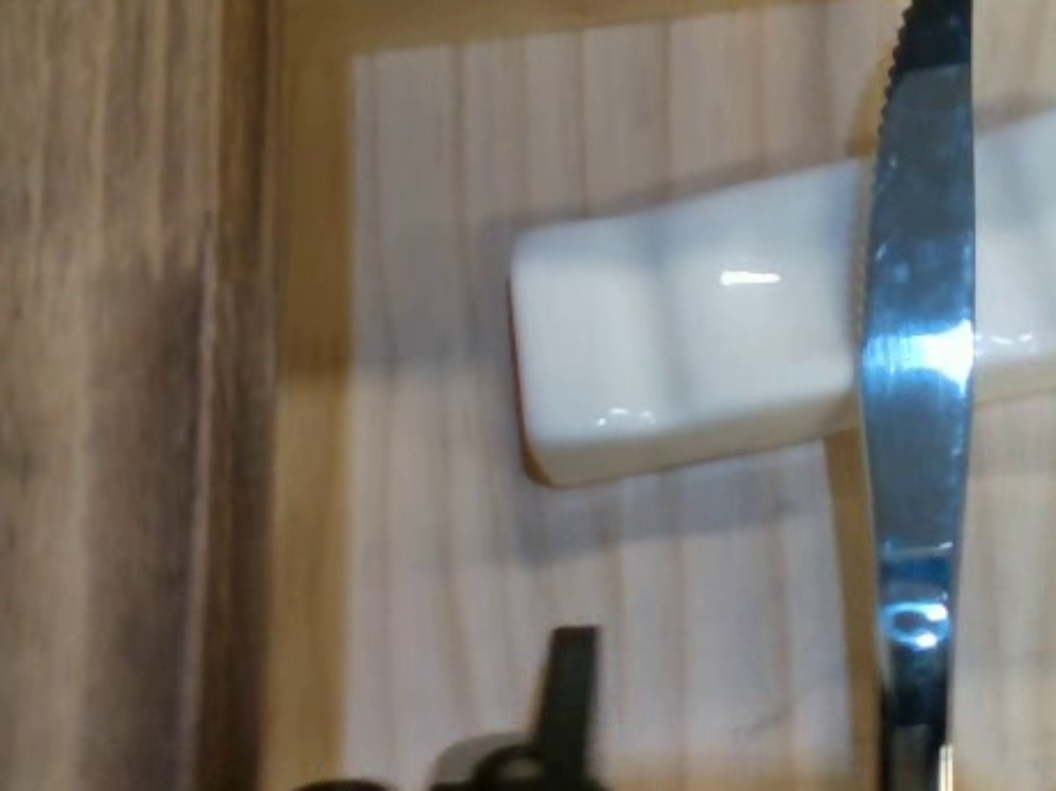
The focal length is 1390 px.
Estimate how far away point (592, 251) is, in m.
0.23
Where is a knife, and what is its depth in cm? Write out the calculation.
Position in the image: (919, 235)
Endpoints: (861, 401), (969, 401)
Apparent size = 969 - 861 = 108 px
Real size: about 1.6 cm
Depth = focal length * real size / apparent size = 1390 * 1.6 / 108 = 20.6 cm
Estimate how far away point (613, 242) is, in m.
0.23
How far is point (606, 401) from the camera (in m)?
0.23
